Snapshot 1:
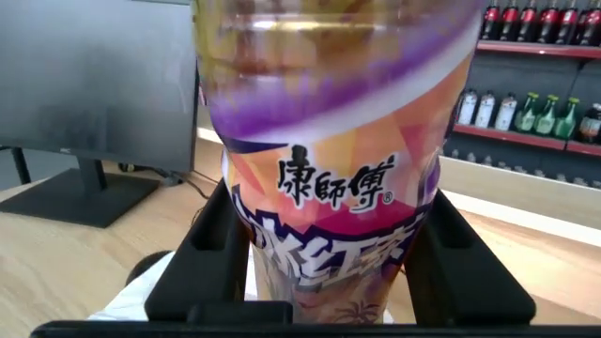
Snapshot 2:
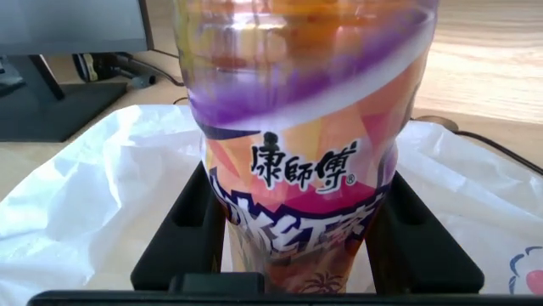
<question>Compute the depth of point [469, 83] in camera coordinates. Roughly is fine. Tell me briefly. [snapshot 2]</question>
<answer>Point [469, 83] sits about 35 cm away.</answer>
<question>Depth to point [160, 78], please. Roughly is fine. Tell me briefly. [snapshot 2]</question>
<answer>About 54 cm.</answer>
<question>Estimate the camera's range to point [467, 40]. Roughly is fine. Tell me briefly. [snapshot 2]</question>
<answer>Estimated at 32 cm.</answer>
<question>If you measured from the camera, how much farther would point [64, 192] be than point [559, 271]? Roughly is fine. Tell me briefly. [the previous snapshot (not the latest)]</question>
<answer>Looks like 18 cm.</answer>
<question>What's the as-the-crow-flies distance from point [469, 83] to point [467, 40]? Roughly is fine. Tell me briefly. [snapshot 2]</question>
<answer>6 cm or so.</answer>
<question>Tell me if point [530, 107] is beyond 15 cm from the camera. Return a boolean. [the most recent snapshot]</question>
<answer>True</answer>
